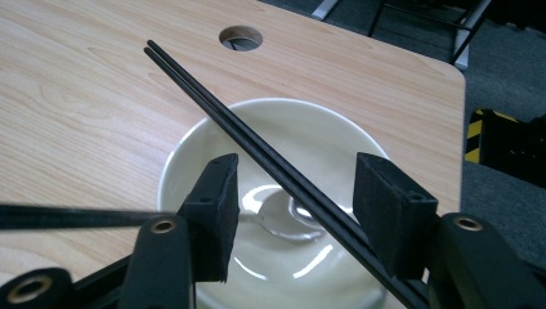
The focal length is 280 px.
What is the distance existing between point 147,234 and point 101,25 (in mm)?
335

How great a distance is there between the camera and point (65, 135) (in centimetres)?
22.2

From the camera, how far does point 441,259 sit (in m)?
0.064

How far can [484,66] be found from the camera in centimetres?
145.7

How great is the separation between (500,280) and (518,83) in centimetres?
185.2

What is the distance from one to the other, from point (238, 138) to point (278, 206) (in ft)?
0.166

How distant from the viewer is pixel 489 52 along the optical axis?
5.051 feet

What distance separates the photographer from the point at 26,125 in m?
0.224

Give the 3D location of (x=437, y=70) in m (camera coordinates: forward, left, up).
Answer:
(0.319, -0.189, 0.097)

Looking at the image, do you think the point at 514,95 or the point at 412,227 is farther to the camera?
the point at 514,95

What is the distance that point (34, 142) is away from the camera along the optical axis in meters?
0.217

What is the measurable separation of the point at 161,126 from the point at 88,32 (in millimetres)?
161

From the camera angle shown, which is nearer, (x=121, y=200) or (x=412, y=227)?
(x=412, y=227)

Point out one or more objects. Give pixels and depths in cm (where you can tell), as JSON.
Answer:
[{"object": "shiny spoon", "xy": [283, 223], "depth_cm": 16.9}, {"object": "bowl", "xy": [193, 138], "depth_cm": 15.0}, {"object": "chopsticks", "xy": [205, 97]}]

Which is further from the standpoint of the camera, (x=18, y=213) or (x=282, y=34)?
(x=282, y=34)

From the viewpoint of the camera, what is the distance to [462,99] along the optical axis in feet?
0.965

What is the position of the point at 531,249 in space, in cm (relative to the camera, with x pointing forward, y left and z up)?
(89.4, -83.0, -30.5)

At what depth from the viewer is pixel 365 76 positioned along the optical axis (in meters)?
0.300
